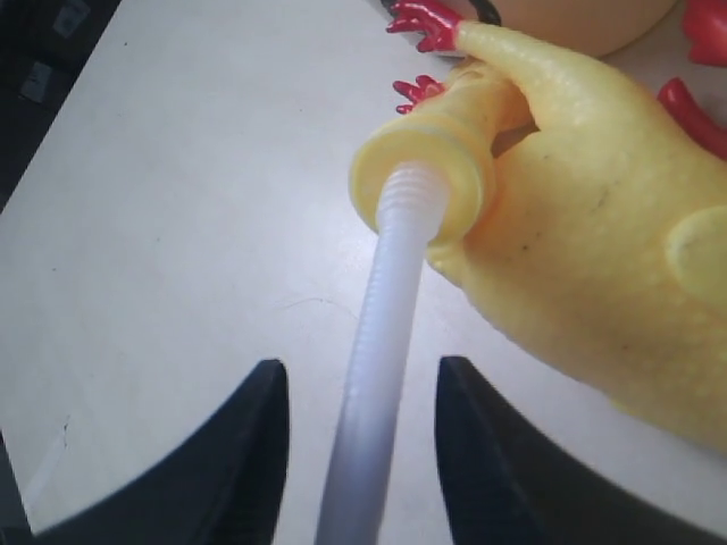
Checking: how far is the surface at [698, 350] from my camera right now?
about 14.1 centimeters

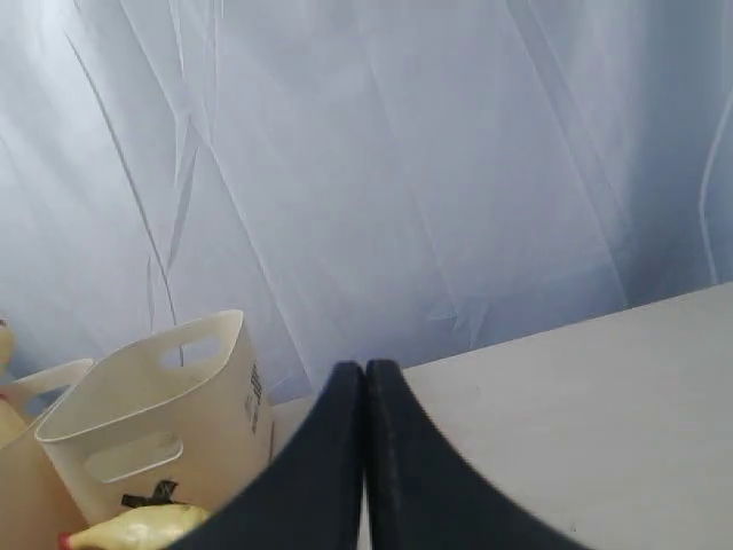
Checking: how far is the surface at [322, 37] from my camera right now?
about 71.9 centimeters

